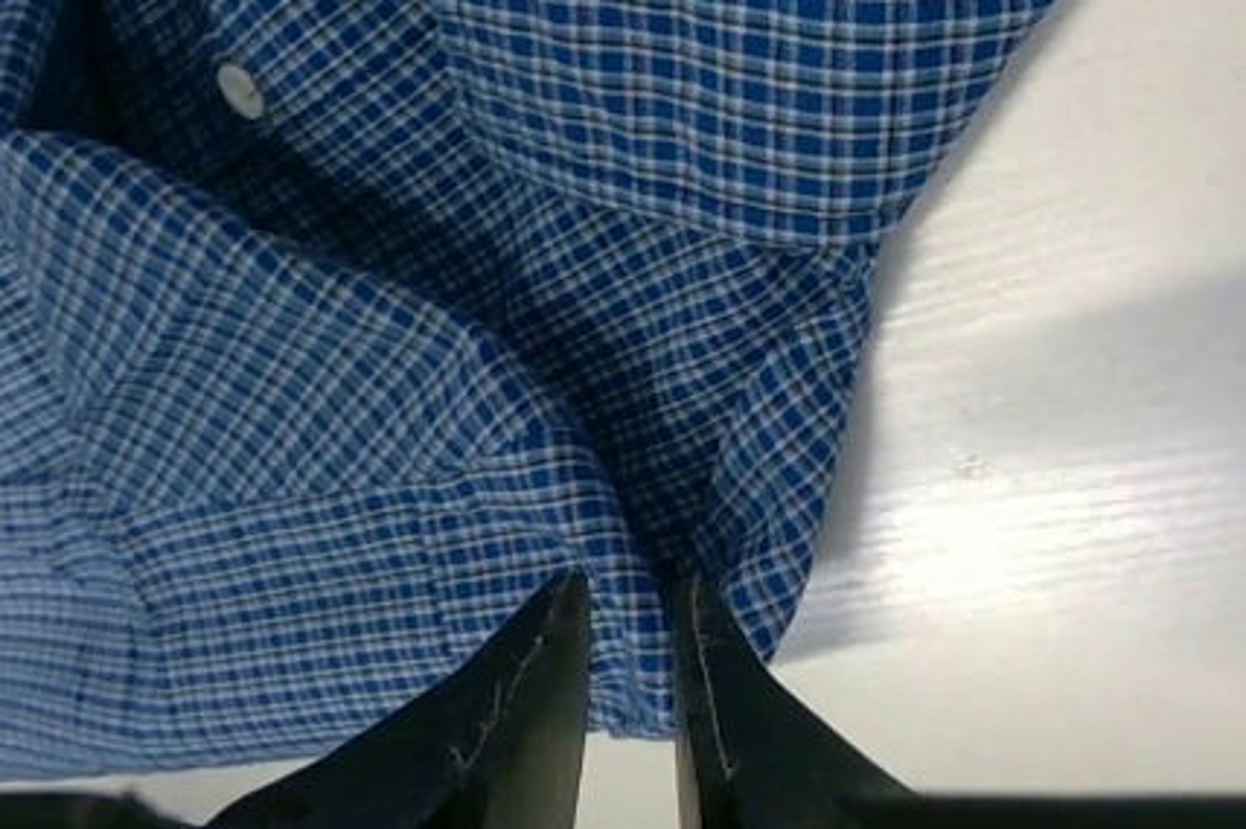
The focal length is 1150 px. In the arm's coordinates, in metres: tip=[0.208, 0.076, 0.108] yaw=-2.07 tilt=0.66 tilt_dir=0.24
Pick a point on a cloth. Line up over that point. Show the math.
Cloth: pixel (307, 210)
Spot straight below the gripper: (848, 405)
Error right in the picture ~ -0.131 m
Error up in the picture ~ 0.027 m
Picture right, in the arm's axes = (cos(yaw), sin(yaw)) = (cos(-2.07), sin(-2.07)) = (-0.479, -0.878)
Picture up, in the arm's axes = (-sin(yaw), cos(yaw)) = (0.878, -0.479)
Move = error right * picture right + error up * picture up = -0.131 * (-0.479, -0.878) + 0.027 * (0.878, -0.479) = (0.086, 0.102) m
New position = tip + move = (0.208, 0.076) + (0.086, 0.102) = (0.294, 0.178) m
Length of the move = sqrt(0.086**2 + 0.102**2) = 0.133 m
Lined up to begin with (within 0.02 m)? 0.133 >= 0.02, so no
